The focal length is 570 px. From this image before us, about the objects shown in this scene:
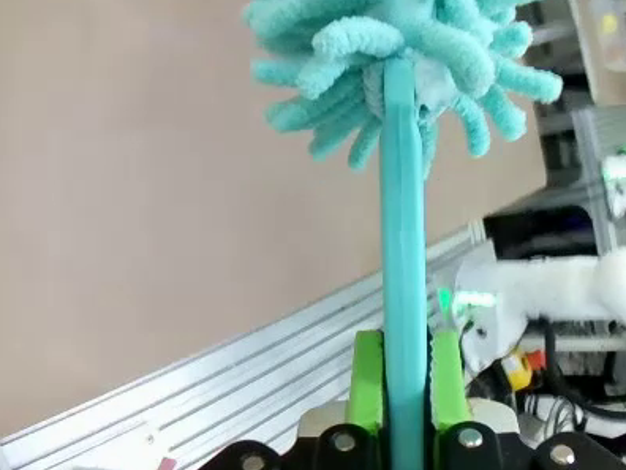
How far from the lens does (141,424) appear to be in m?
0.622

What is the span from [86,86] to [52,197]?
0.330 ft

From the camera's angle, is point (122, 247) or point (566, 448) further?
point (122, 247)

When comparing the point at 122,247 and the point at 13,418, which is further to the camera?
the point at 122,247

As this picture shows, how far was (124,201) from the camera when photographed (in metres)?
0.484

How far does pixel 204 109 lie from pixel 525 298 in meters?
0.698

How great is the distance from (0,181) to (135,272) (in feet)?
0.468

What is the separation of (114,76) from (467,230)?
32.55 inches

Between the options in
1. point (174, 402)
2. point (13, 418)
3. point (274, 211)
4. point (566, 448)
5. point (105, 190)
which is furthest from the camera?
point (174, 402)

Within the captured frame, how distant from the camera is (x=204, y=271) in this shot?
0.541 m

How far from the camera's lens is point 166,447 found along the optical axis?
2.101 feet

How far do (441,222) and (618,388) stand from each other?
6.658 feet

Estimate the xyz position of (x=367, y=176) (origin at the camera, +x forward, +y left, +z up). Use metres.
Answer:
(0.715, -0.068, 0.073)

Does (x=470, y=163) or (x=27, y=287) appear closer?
(x=27, y=287)

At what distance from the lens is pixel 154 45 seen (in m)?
0.510

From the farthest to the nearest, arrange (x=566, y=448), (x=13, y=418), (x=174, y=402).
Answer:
(x=174, y=402), (x=13, y=418), (x=566, y=448)

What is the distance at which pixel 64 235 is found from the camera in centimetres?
44.4

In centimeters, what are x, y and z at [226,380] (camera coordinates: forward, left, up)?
(71.8, 11.2, -18.7)

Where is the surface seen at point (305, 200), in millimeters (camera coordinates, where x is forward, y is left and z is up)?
(639, 8, 39)

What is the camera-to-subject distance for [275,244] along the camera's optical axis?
603 millimetres

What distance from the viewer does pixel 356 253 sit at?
690 millimetres

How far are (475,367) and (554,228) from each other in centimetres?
171.5

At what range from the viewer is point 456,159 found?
34.18 inches
